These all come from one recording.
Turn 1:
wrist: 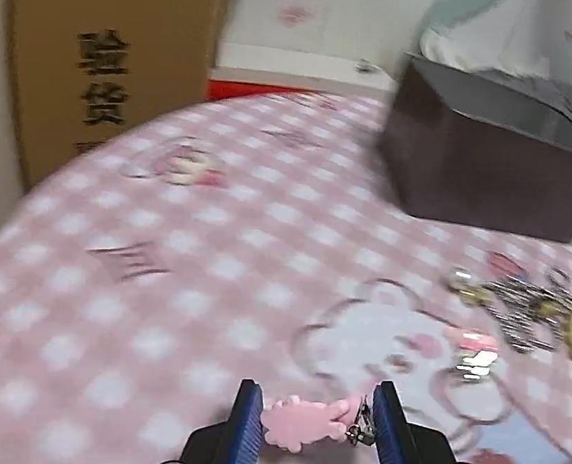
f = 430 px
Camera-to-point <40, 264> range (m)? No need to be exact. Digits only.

0.16

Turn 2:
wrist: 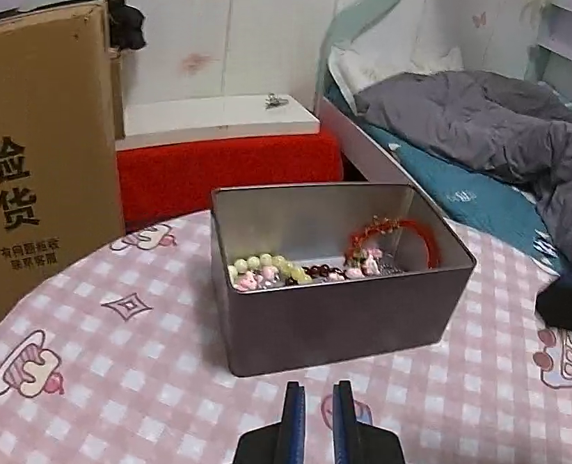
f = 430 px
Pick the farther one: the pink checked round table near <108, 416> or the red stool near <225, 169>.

red stool

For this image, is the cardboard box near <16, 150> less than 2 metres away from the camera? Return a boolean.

True

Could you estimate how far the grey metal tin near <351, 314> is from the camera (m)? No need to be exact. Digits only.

0.23

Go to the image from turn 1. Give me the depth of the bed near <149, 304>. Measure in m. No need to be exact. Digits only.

0.16

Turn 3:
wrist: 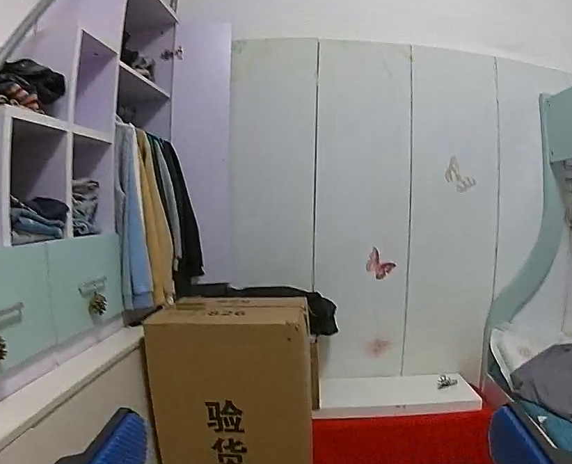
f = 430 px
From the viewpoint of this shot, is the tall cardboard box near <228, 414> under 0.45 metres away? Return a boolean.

False

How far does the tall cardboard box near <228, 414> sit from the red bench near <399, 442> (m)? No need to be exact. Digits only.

0.72

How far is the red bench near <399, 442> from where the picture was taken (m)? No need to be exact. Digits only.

1.41

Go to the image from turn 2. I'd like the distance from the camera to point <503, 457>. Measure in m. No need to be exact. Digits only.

0.20

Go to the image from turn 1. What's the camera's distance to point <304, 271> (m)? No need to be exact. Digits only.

0.19

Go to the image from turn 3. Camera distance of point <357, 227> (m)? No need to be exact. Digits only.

1.76

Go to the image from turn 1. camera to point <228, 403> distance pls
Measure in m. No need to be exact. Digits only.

0.13

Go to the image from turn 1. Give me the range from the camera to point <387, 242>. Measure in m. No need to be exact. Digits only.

0.22

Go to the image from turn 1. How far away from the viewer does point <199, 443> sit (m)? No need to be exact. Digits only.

0.09

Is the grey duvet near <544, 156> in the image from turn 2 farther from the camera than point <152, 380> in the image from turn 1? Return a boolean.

True

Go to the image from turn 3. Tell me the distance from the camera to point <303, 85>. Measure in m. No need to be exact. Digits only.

1.75

